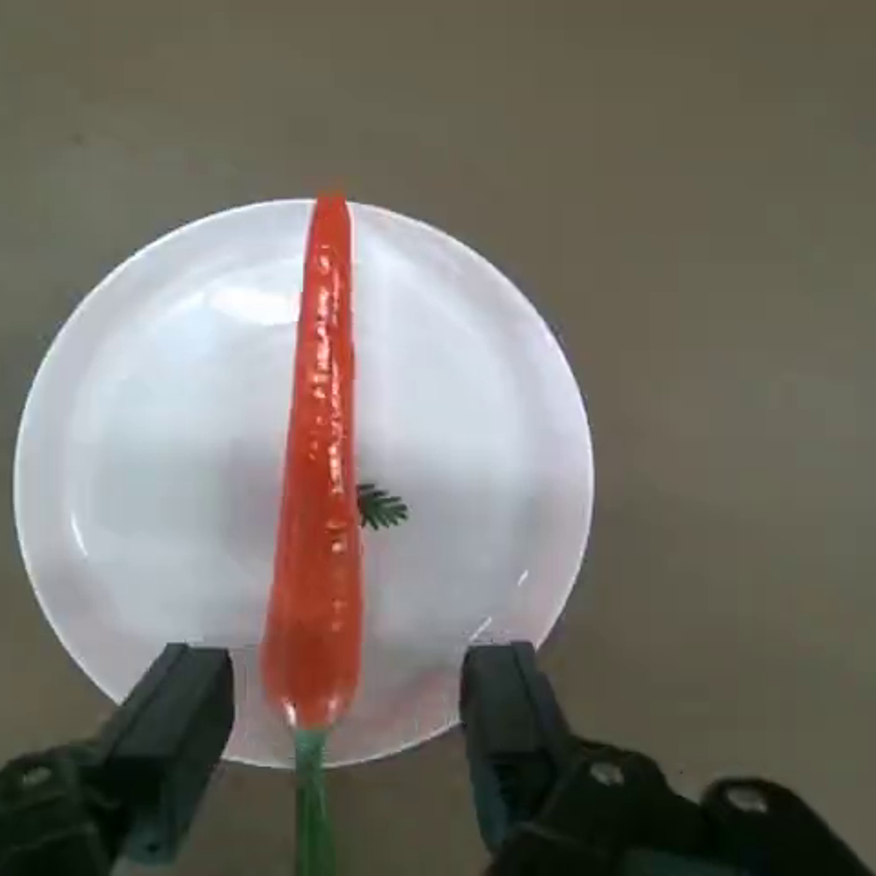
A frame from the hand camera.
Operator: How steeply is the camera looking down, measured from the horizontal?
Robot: Roughly 78°.
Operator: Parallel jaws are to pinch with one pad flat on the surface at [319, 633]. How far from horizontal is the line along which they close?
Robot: Roughly 88°.
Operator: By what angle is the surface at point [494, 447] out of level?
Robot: Roughly 9°.
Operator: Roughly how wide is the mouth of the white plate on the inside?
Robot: Roughly 16.5 centimeters.
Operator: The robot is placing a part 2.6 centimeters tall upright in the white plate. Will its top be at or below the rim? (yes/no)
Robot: No.
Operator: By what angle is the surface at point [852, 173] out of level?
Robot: Roughly 0°.
